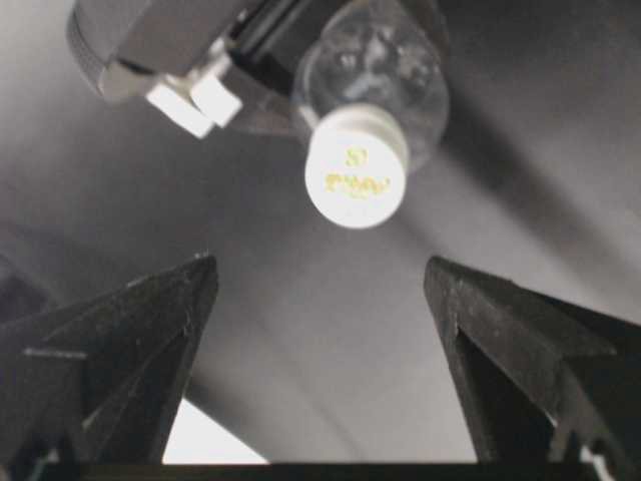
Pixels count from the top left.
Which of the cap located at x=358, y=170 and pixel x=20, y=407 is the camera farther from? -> the cap located at x=358, y=170
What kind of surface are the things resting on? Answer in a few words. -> A plain grey surface
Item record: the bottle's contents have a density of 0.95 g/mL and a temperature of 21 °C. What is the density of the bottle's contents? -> The density of the bottle's contents is 0.95 g/mL.
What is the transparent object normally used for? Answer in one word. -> Drinking
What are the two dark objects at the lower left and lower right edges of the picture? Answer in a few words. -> The gripper's fingers
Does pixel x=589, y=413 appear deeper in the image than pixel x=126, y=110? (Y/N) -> N
